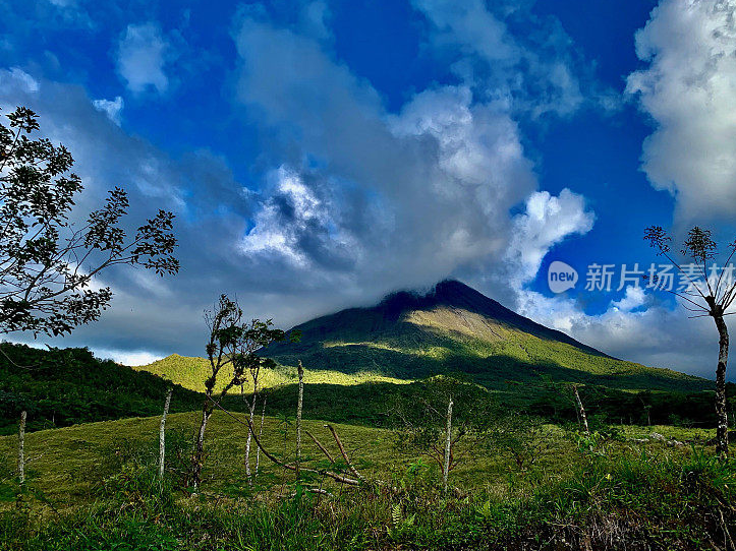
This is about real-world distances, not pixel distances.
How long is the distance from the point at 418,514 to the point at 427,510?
0.14 meters

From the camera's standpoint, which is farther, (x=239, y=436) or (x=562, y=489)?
(x=239, y=436)

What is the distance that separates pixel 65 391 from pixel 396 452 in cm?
3760

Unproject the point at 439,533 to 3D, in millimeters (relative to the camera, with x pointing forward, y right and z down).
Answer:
(4222, 815, 2969)

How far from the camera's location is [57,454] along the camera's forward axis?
77.3 feet

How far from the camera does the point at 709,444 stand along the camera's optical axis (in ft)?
59.0

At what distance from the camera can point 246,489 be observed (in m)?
5.77

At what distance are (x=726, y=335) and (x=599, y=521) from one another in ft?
24.4

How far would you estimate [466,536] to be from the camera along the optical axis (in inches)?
166

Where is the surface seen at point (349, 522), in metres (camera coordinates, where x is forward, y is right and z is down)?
(4.65, -0.23, 3.13)

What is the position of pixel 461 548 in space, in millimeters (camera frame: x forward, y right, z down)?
(4156, 1055, 3095)

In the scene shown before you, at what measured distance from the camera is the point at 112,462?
46.8 ft

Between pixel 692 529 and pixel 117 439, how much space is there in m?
32.6

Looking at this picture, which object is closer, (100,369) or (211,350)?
(211,350)

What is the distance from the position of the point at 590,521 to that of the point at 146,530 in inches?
204

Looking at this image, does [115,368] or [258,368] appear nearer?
[258,368]

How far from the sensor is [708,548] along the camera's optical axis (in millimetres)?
3983

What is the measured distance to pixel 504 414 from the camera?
65.4ft

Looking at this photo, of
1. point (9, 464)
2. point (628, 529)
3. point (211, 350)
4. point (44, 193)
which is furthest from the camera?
point (9, 464)

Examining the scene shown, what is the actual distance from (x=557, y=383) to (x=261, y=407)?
70.0 m

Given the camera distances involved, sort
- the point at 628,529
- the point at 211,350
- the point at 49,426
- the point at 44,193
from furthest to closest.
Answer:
the point at 49,426, the point at 211,350, the point at 44,193, the point at 628,529

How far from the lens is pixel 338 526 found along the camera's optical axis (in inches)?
181

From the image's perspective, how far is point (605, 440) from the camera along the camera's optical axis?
6.66 meters
